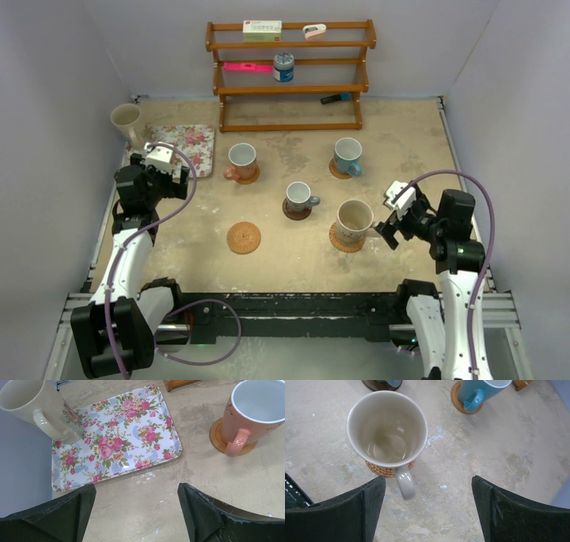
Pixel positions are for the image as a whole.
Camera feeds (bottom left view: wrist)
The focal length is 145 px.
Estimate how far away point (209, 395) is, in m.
0.343
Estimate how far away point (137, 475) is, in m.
0.307
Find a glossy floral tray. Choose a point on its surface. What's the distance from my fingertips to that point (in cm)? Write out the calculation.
Where the fingertips would meet: pixel (137, 487), depth ≈ 14.8 cm
Glossy floral tray: pixel (117, 437), depth ≈ 34.4 cm
Ahead = object depth - fingertip depth = 34.4 - 14.8 = 19.6 cm
Right of the fingertips ≈ -5.7 cm
Down from the fingertips ≈ -8.4 cm
Straight-line distance = √(ahead² + right² + down²) = √(19.6² + (-5.7)² + (-8.4)²) = 22.1 cm
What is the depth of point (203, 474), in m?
0.282
